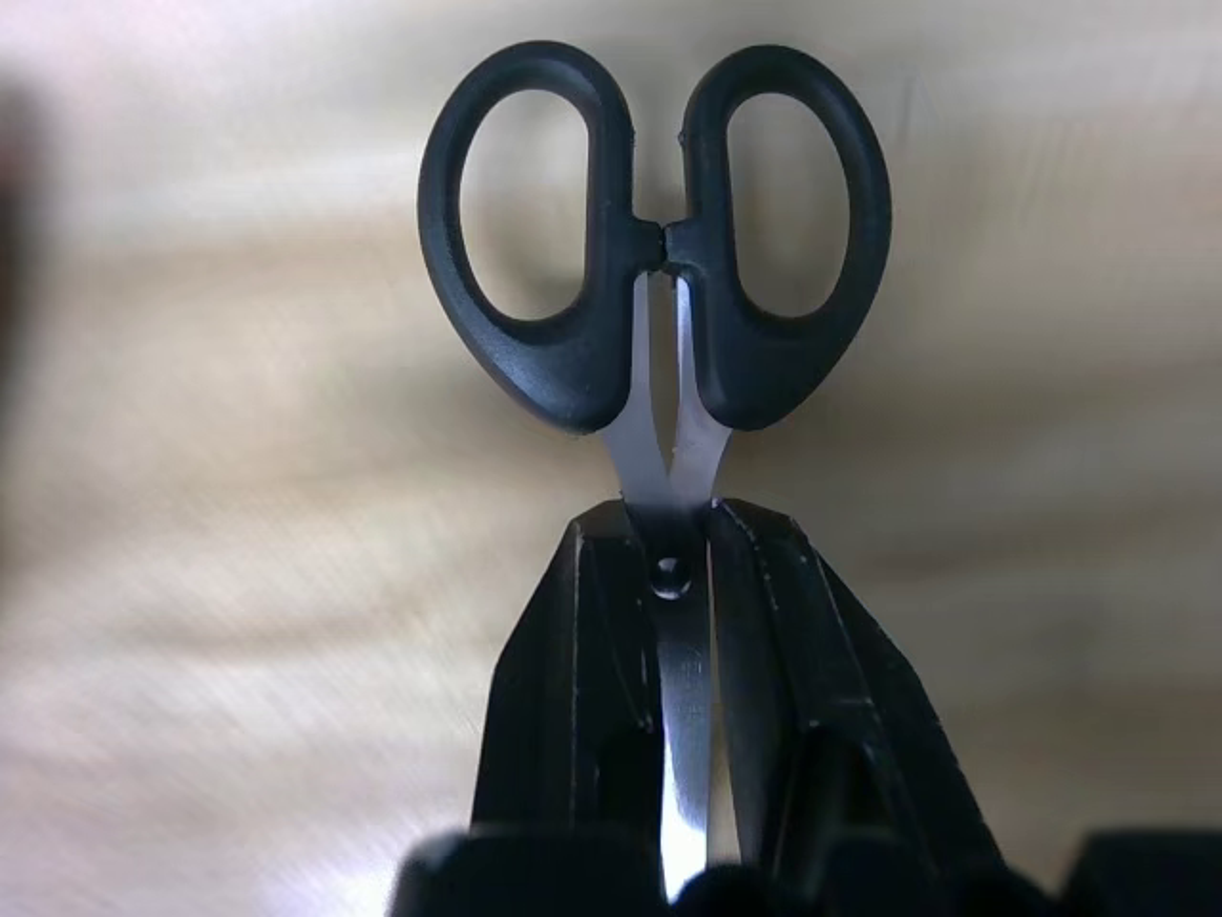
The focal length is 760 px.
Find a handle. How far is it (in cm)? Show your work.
Pixel: (566, 363)
Edge pixels: (492, 55), (591, 430)
Size in the image = √((591 − 492)² + (430 − 55)²) = 388 px
Physical size ≈ 5.0 cm
Depth = focal length × physical size / size in the image = 760 × 5.0 / 388 = 9.8 cm
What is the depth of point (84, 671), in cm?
13.3
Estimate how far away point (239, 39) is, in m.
0.139
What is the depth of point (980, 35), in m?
0.130
